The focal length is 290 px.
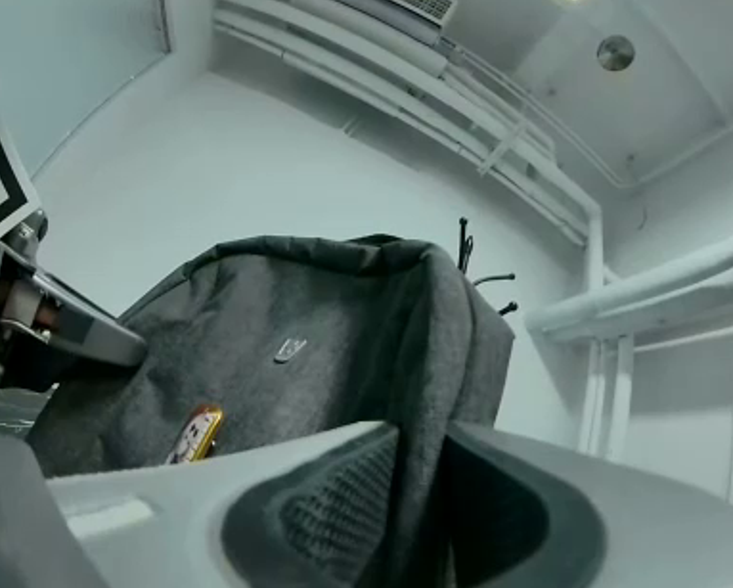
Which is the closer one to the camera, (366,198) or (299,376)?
(299,376)

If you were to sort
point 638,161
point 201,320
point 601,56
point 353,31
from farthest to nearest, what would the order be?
point 638,161
point 353,31
point 601,56
point 201,320

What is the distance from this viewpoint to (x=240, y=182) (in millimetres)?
1447

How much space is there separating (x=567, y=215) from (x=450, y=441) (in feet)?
6.689

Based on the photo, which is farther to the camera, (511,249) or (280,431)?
(511,249)

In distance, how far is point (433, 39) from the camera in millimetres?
1187

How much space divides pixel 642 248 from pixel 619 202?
0.530m

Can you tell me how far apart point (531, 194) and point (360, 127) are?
1198mm

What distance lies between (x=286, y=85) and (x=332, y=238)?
3.929 feet

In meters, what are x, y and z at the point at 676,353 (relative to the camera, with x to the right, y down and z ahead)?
(1.582, 0.340, 0.963)

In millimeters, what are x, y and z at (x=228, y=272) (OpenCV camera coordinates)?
(-111, -16, 226)

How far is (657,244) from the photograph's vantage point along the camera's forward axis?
3.722ft

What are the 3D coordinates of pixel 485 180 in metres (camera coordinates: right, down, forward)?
(0.850, -0.834, 1.889)

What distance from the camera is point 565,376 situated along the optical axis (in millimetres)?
1623

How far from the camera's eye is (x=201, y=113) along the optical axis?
1502 mm

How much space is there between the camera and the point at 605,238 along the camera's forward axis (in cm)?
155.0

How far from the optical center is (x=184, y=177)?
138.3 centimetres

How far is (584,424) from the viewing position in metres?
1.214

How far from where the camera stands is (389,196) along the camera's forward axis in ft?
5.413

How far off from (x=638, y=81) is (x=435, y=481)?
2331mm

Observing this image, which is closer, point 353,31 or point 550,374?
point 353,31

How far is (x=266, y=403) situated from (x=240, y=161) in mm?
1666

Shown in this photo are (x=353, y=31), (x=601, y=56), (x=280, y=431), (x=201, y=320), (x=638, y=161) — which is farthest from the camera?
(x=638, y=161)
